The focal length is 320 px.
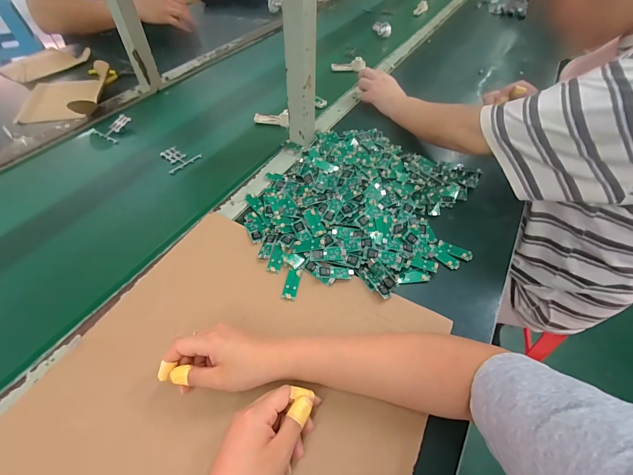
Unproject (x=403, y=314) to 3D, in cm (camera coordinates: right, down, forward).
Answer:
(11.5, 10.2, 41.5)

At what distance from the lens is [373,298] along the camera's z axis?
0.426 meters

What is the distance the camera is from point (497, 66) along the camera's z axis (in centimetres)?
92.5

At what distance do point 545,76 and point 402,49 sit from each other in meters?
0.389

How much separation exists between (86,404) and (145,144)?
49.6cm

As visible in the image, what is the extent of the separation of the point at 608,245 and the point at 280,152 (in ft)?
1.947

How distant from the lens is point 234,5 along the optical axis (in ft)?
4.013

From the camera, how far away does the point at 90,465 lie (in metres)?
0.299

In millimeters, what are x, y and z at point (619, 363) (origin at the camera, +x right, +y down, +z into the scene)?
(1088, 454, 1134)

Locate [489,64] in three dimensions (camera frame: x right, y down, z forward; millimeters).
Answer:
(505, -504, 919)

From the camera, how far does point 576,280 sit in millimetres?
583

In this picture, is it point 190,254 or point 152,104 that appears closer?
point 190,254

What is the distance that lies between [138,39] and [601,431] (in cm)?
93.1

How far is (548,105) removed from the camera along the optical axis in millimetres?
441

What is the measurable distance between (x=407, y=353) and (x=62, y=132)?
0.771 m

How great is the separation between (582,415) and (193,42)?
1.224 metres

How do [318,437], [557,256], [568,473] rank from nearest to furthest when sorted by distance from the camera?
1. [568,473]
2. [318,437]
3. [557,256]

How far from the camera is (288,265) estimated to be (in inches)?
17.68

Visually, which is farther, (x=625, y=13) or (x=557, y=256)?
(x=557, y=256)

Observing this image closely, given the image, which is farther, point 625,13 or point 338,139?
point 338,139

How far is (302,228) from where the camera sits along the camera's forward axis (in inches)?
18.68

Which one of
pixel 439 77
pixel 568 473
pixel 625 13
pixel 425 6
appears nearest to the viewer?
pixel 568 473

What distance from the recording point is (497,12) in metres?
1.244
